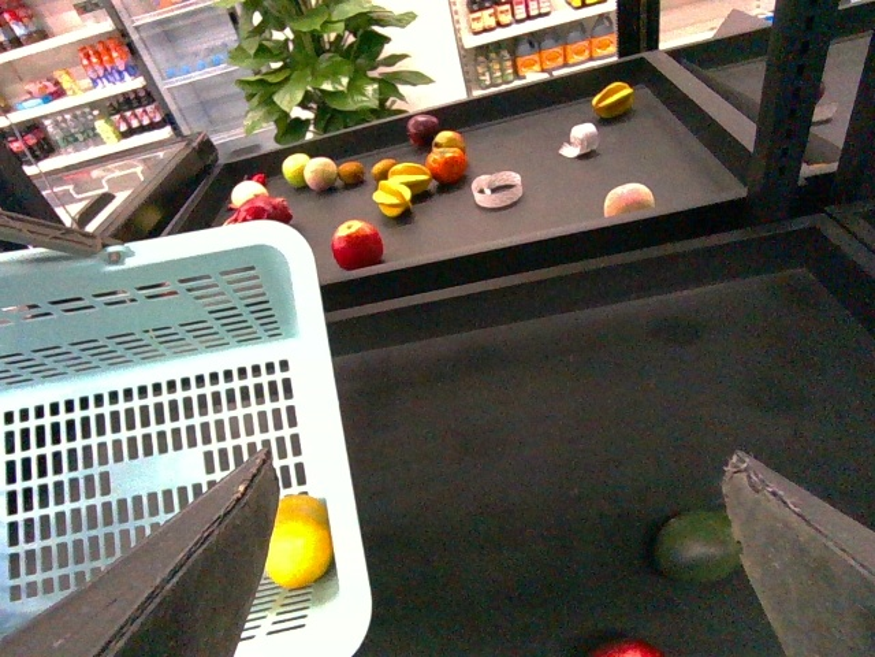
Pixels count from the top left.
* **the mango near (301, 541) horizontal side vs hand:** left
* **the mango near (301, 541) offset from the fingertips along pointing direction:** 8 inches
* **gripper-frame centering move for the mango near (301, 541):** 5 inches left, 11 inches down
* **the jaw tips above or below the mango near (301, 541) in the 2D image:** above
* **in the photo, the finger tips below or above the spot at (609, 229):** below
